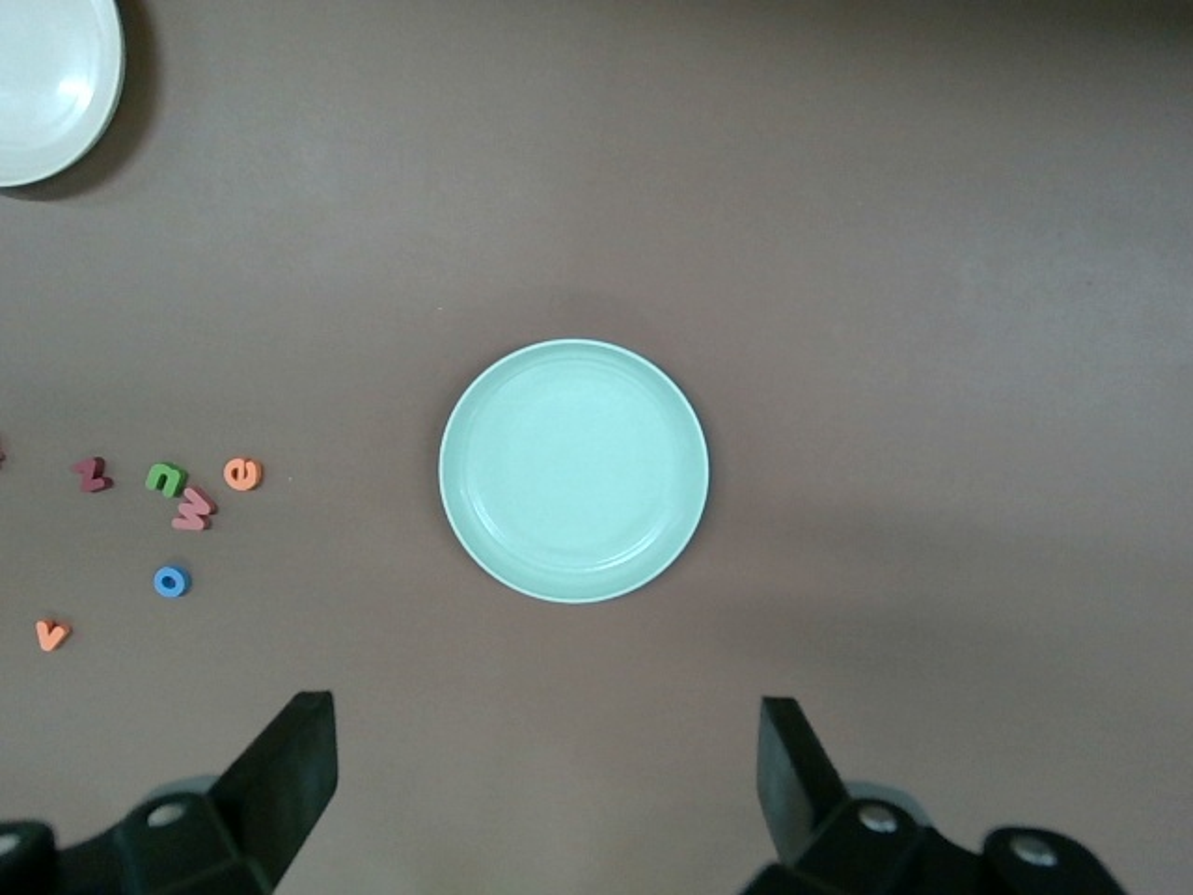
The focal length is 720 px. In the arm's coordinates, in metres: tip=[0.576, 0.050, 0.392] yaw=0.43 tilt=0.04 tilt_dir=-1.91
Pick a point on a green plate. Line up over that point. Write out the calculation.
Green plate: at (573, 470)
Spot straight below the gripper: (597, 454)
Offset right in the picture ≈ -0.018 m
Offset up in the picture ≈ -0.013 m
Picture right, in the arm's axes = (cos(yaw), sin(yaw)) = (cos(0.43), sin(0.43)) = (0.909, 0.417)
Picture up, in the arm's axes = (-sin(yaw), cos(yaw)) = (-0.417, 0.909)
Move = offset right × picture right + offset up × picture up = -0.018 × (0.909, 0.417) + (-0.013) × (-0.417, 0.909) = (-0.011, -0.019) m
New position = tip + move = (0.576, 0.050) + (-0.011, -0.019) = (0.565, 0.031) m
Length of the move = √((-0.011)² + (-0.019)²) = 0.022 m
Lined up to begin with (within 0.02 m)? 0.022 ≥ 0.02, so no
